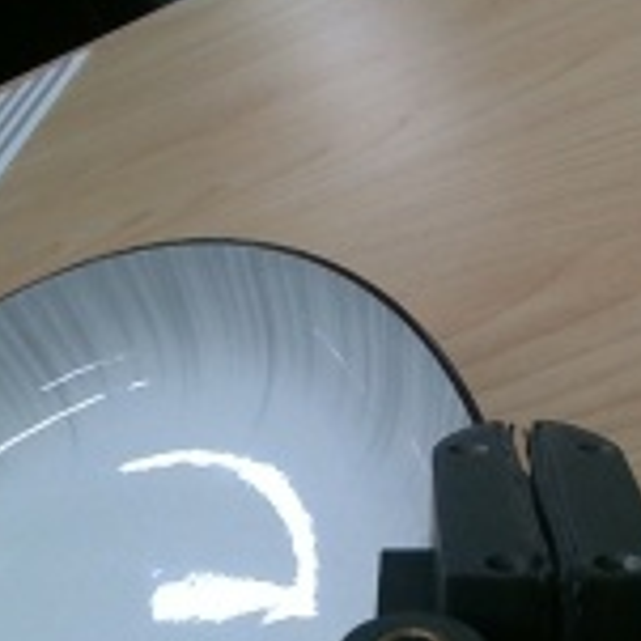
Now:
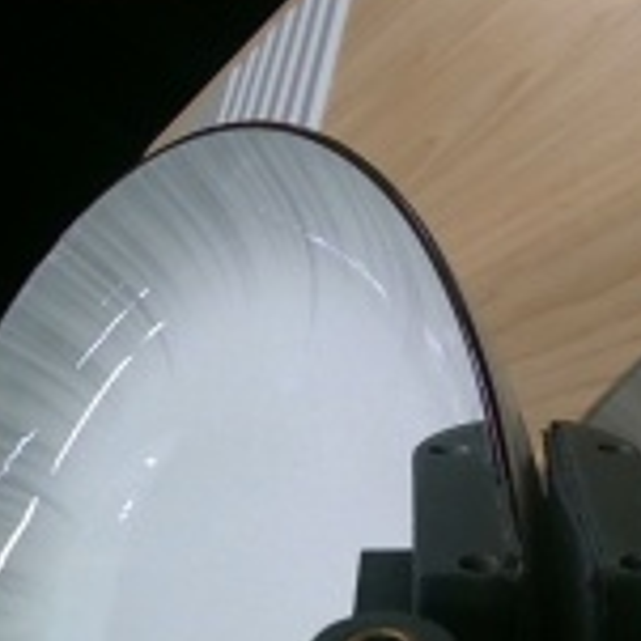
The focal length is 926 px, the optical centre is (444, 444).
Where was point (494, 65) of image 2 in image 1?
[129, 200]
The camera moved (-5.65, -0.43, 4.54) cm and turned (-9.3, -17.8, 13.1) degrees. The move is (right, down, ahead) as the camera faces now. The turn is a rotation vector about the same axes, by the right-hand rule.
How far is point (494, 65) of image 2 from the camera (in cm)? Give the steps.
Same point in image 1: (129, 200)
Lens distortion: small
Corrected for the turn = (129, 200) rotated by (9.3, 17.8, -13.1) degrees = (356, 99)
Disparity in x = 356 − 494 = -138 px
Pixels from centre = 356 − 444 = -88 px
Depth = (focal length × move right − pixels from centre × move ahead) ÷ disparity = (926 × (-5.65) − (-88) × 4.54) ÷ (-138) = (-5231.9 − (-399.52)) ÷ (-138) = -4832.38 ÷ (-138) = 35.0 cm
